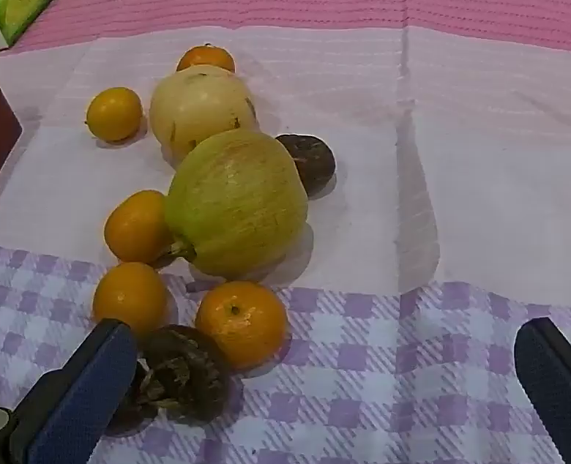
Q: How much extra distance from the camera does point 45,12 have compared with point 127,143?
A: 184 mm
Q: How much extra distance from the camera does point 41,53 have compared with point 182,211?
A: 218 mm
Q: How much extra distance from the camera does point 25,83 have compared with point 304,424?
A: 195 mm
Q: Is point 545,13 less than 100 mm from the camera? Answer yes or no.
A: no
